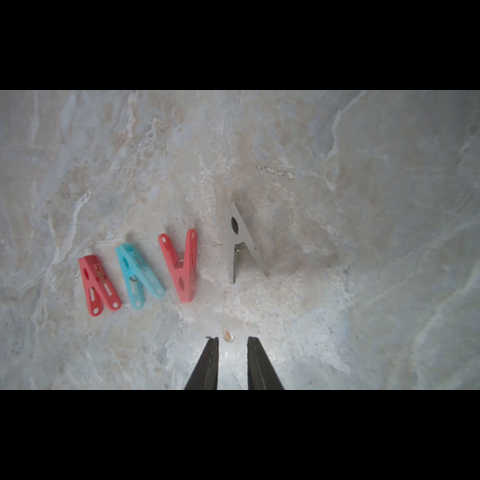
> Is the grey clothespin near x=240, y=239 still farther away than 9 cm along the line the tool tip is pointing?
No.
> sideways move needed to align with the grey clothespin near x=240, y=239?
The arm's lateral step to align the jaws with the grey clothespin near x=240, y=239 is 0.4 cm right.
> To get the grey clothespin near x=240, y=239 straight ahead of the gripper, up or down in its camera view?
The gripper, to aim squarely at the grey clothespin near x=240, y=239, must move in the image up.
